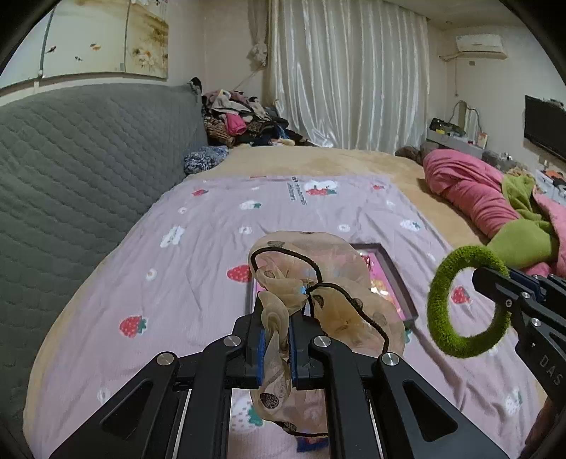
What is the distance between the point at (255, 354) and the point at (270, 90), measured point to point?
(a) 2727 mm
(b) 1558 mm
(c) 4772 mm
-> (a)
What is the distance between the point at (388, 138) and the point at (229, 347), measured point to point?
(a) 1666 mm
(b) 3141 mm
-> (b)
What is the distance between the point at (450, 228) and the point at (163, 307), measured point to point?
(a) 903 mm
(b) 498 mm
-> (a)
